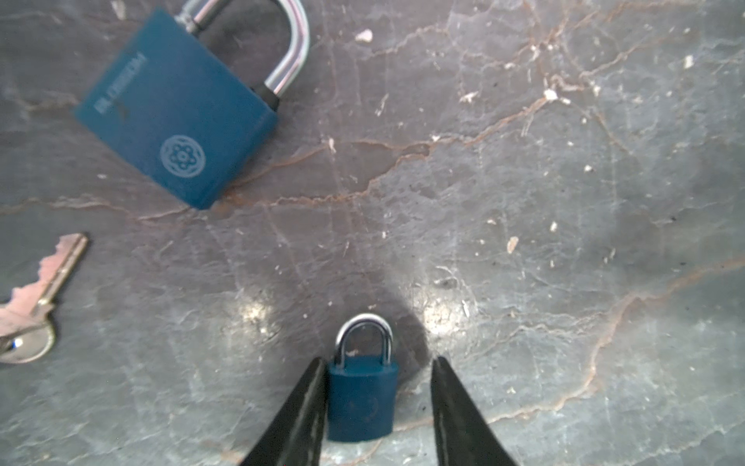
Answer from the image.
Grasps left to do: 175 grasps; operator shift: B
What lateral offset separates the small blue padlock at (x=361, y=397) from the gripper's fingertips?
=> left: 0.005 metres
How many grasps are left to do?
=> There are 175 grasps left to do.
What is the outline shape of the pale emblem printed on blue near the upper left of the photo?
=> The emblem is circular.
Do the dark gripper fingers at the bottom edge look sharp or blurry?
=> The gripper fingers look blurry.
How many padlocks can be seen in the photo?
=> Two padlocks
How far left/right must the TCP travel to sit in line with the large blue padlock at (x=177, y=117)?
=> left: 0.052 metres
